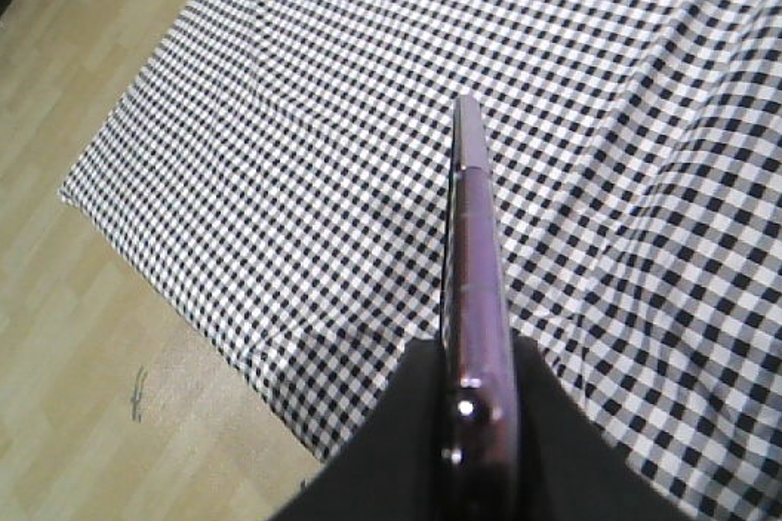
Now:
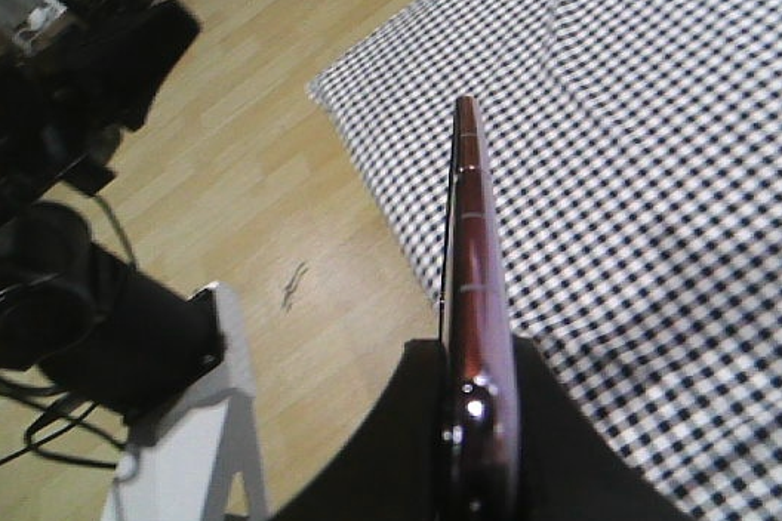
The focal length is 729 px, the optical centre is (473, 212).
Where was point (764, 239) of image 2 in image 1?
hidden
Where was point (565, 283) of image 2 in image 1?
[314, 281]
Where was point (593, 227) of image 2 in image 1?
[328, 221]
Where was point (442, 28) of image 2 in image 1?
[162, 91]
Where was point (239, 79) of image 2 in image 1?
[29, 212]
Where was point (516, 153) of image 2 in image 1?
[249, 181]
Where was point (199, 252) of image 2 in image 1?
[36, 399]
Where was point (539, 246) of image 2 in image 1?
[286, 257]
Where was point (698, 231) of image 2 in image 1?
[410, 191]
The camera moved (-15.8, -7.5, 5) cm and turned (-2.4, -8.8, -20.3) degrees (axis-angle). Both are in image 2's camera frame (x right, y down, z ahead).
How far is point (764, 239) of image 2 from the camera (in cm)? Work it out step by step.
Match in image 1: hidden, so can't triangulate
Depth ≈ 70.1 cm
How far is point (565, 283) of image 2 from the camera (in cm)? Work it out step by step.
Match in image 1: (314, 281)
Lens distortion: small
Without the rotation = (314, 281) rotated by (2.4, 8.8, 20.3) degrees = (418, 211)
Shift in x = 418 − 565 = -147 px
Pixels from centre = 418 − 473 = -55 px
Depth = (focal length × move right − pixels from centre × move ahead) ÷ shift = (729 × (-15.8) − (-55) × 5) ÷ (-147) = (-11518.2 − (-275)) ÷ (-147) = -11243.2 ÷ (-147) = 76.5 cm
